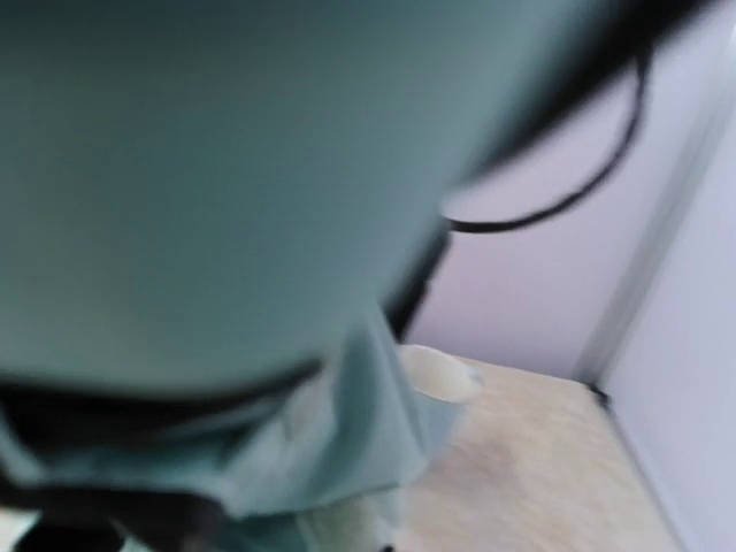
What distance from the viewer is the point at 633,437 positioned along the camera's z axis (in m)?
0.758

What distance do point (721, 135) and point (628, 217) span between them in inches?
6.72

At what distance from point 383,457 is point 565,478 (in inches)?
24.42

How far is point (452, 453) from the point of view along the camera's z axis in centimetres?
62.2

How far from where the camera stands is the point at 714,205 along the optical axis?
2.268ft

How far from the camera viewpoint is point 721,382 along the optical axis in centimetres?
62.5

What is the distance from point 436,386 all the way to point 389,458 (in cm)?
48.6

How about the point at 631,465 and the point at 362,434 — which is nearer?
the point at 362,434

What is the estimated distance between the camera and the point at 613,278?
0.827 meters

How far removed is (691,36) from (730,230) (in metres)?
0.255

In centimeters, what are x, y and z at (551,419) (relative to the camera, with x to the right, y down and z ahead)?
(24.8, 18.7, 73.7)

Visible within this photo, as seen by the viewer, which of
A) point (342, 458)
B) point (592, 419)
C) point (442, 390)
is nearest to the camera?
point (342, 458)

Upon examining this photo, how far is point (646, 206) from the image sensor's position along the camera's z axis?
776 mm

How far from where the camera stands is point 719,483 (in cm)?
58.8

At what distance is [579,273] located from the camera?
32.21 inches

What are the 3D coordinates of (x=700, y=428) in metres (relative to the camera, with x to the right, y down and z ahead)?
(0.410, 0.184, 0.640)

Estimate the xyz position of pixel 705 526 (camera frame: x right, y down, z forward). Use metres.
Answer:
(0.396, 0.288, 0.588)

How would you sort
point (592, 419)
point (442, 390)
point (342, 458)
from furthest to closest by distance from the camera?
point (592, 419) > point (442, 390) > point (342, 458)

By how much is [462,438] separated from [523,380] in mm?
196

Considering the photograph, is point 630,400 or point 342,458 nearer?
point 342,458

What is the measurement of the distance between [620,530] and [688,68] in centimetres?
57.8

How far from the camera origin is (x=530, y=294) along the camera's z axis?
0.829m

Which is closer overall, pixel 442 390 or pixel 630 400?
pixel 442 390
